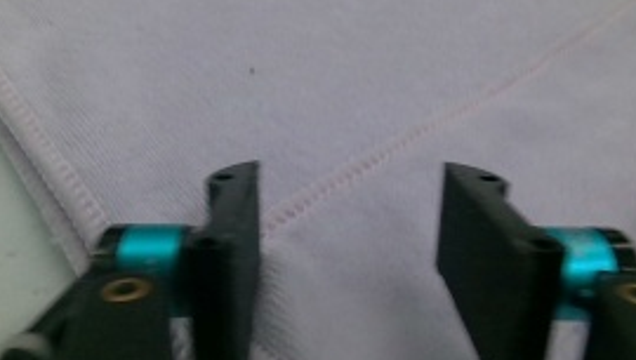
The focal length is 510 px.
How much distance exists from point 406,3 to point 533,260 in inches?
5.50

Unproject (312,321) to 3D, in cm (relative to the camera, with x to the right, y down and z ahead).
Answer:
(-0.1, 2.6, 9.5)

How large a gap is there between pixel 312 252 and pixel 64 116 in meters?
0.061

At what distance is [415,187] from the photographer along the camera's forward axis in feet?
0.430

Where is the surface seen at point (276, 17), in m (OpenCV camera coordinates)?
(-0.014, -0.053, 0.168)

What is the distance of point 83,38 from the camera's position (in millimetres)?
132

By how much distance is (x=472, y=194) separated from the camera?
88 millimetres

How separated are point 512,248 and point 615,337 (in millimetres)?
17

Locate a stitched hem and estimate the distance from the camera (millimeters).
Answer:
[24, 135], 100 millimeters

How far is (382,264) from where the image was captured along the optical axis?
0.361ft

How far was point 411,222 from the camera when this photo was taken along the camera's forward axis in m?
0.121

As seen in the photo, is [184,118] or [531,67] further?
[531,67]

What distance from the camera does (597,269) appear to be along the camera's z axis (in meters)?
0.074

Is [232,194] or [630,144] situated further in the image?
[630,144]

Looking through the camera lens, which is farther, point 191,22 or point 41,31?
point 191,22

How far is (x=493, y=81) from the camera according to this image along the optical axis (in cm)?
17.3

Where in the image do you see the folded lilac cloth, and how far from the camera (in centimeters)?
(368, 50), 16.9 centimeters

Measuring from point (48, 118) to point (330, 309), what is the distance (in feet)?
0.232

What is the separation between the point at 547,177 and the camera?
14.9 centimetres
